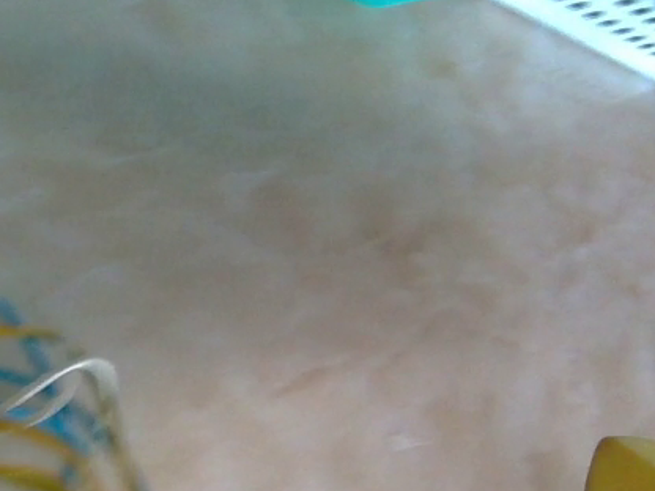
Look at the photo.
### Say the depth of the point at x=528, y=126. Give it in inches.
11.8 inches

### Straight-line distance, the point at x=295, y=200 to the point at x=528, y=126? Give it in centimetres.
15.1 centimetres

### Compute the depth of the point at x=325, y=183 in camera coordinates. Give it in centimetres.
21.0 centimetres

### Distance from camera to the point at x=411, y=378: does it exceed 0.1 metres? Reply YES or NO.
YES

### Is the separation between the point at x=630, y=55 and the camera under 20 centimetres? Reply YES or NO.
NO

